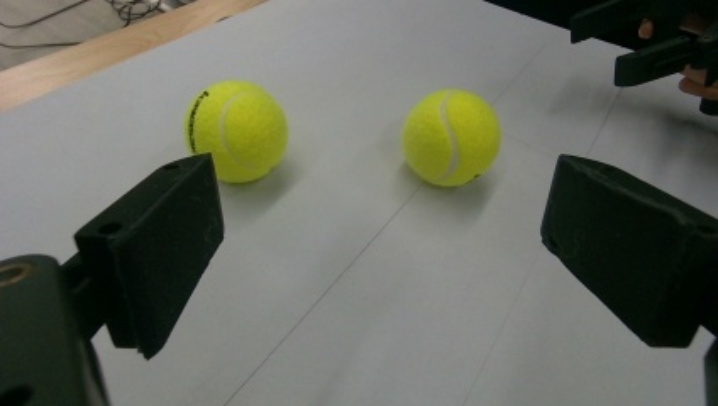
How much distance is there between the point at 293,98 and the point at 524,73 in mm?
245

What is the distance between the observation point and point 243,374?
17.9cm

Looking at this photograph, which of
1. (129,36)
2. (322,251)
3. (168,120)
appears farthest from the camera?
(129,36)

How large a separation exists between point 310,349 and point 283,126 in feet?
0.457

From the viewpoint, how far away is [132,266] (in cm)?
6.2

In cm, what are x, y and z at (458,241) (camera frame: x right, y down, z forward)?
(6.6, 2.6, 24.1)

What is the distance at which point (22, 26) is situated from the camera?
5.199 ft

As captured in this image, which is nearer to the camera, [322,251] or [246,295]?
[246,295]

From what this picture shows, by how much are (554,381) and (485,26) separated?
1.338 ft

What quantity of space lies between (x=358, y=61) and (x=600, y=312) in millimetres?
300

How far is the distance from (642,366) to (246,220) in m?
0.243

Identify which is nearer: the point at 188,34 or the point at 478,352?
the point at 478,352

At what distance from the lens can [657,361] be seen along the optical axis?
20.0 cm

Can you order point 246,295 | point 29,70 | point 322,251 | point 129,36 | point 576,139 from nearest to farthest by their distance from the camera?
point 246,295, point 322,251, point 576,139, point 29,70, point 129,36

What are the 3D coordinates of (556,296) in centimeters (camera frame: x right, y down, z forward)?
(12.1, 5.7, 22.1)

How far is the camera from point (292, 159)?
0.277 meters

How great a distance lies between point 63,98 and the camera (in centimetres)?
30.4

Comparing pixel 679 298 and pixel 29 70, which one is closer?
pixel 679 298

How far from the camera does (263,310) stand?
0.201 meters

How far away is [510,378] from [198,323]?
0.542 ft

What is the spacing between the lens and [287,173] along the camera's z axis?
0.268 metres

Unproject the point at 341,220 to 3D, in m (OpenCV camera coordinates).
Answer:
(-0.011, 0.012, 0.244)

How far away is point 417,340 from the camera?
0.647ft
